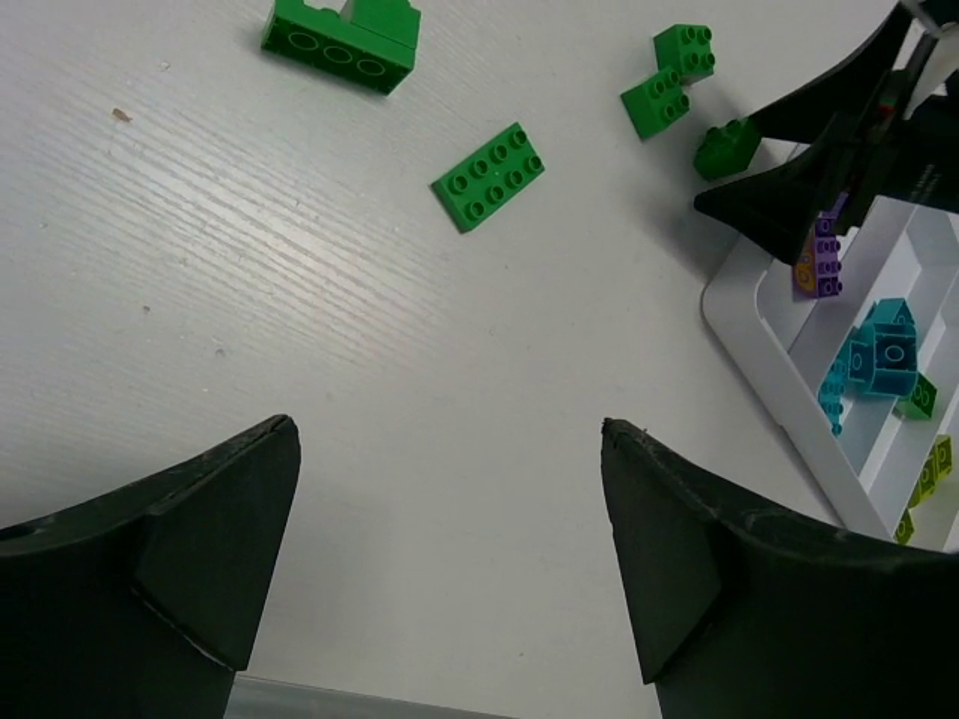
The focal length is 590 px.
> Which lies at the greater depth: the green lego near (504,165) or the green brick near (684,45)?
The green brick
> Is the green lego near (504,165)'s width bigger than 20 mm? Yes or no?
Yes
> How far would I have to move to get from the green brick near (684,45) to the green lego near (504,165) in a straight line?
Around 165 mm
